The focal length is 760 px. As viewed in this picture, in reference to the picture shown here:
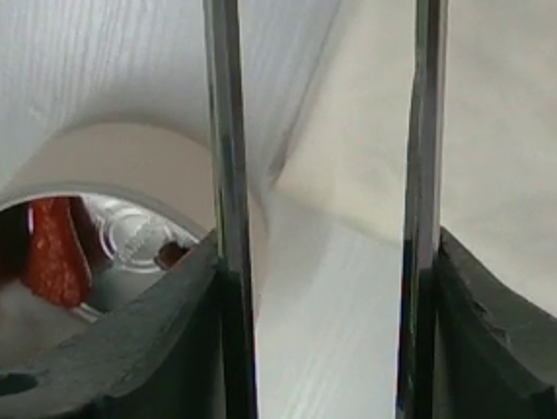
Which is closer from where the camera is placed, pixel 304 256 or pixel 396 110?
pixel 396 110

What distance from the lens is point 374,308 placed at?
353 mm

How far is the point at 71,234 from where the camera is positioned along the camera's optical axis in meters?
0.325

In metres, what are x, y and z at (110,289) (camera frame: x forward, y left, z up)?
(0.350, 0.074, -0.035)

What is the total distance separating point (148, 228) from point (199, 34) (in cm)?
8.8

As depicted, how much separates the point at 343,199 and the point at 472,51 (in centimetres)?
7.9

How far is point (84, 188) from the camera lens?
0.258 metres

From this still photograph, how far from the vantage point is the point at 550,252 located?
0.310m

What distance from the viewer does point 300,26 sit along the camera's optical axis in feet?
0.945

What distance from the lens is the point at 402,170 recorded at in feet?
0.977

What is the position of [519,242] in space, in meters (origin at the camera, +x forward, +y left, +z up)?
(0.310, -0.100, -0.014)

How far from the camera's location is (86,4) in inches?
11.55

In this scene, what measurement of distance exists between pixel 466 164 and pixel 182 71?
0.389 feet

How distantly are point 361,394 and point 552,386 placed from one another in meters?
0.319

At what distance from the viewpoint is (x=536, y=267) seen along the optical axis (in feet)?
1.035

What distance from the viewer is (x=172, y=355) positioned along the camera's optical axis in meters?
0.086

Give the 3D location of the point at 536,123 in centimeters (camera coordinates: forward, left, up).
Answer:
(28.2, -9.9, 3.3)

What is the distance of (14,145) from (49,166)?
6.2 cm

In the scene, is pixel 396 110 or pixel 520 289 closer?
pixel 396 110

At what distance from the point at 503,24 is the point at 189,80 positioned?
0.406 ft
